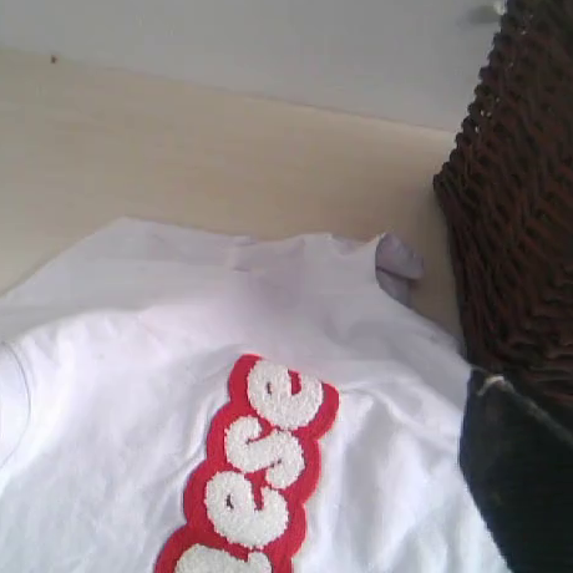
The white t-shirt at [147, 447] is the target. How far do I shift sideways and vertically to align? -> About 4.4 cm left and 15.9 cm down.
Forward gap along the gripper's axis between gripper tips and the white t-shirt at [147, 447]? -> Something like 18.8 cm.
